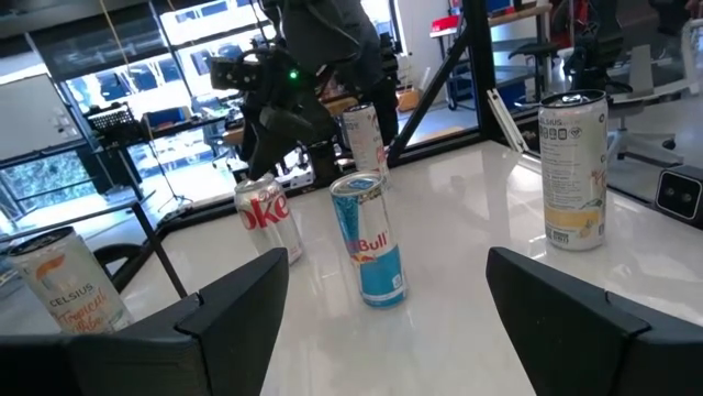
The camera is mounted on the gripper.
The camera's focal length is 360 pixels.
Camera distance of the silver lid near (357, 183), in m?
0.342 metres.
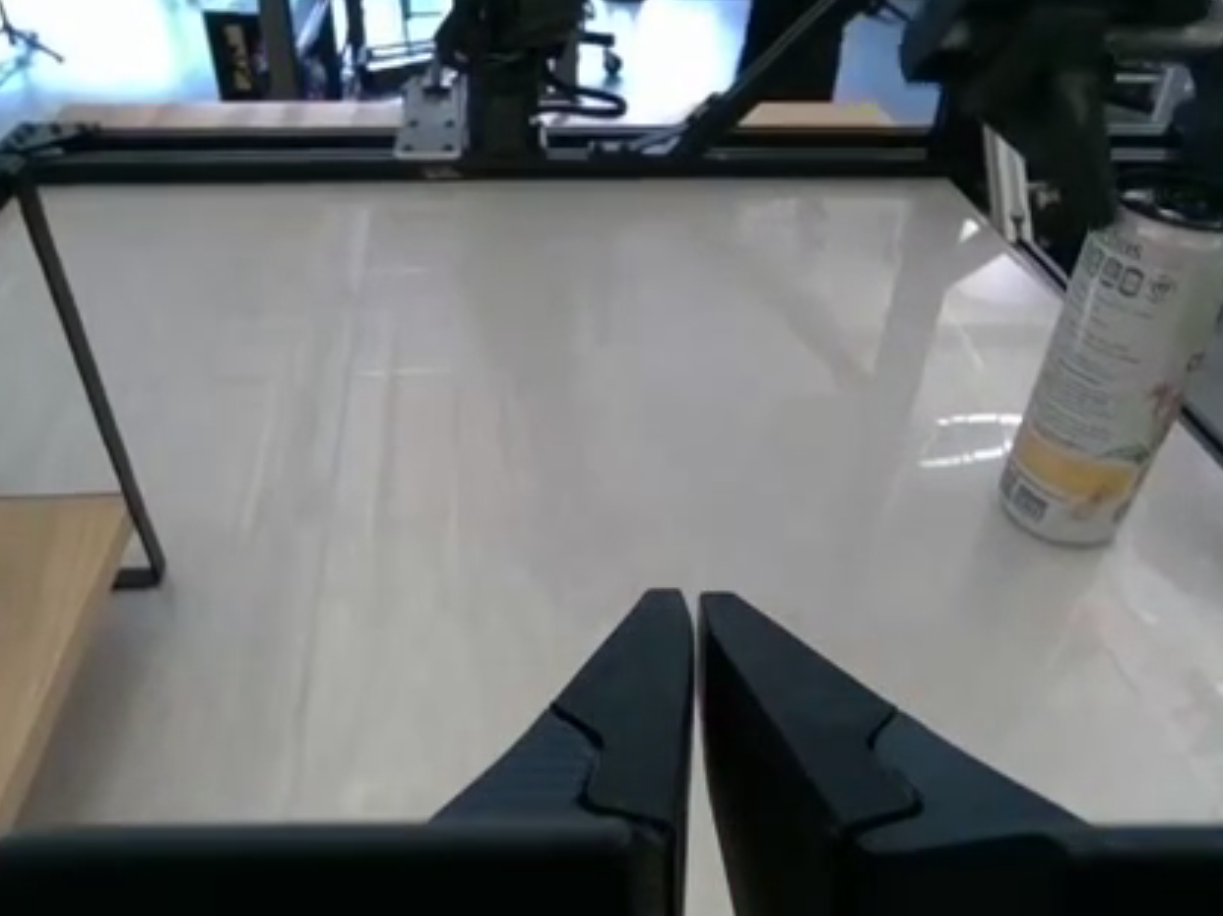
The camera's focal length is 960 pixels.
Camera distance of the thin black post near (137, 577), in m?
0.399 metres.
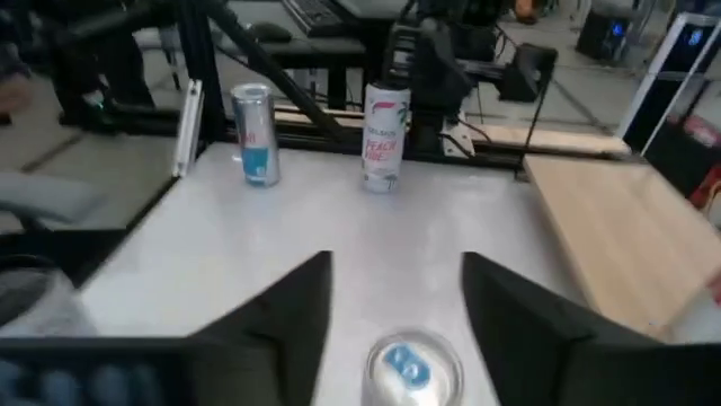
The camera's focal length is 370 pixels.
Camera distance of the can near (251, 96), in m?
0.492 metres.
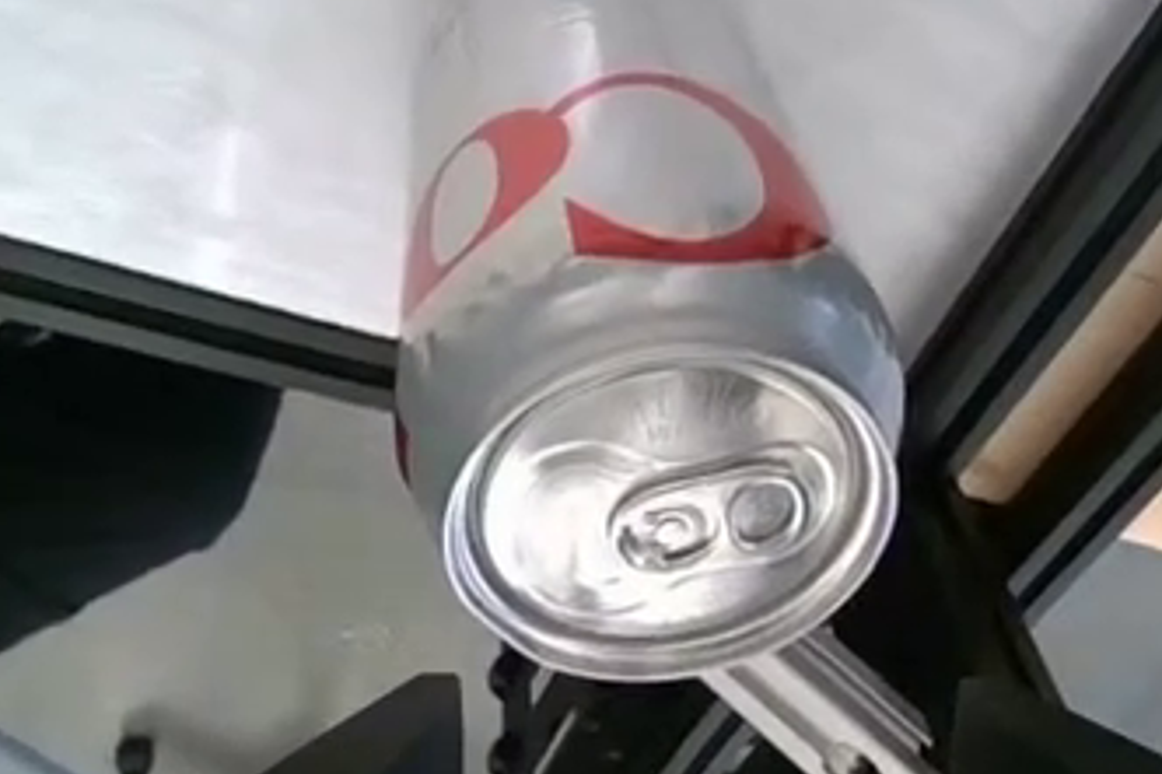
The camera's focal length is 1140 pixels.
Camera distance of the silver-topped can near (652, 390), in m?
0.125 metres.
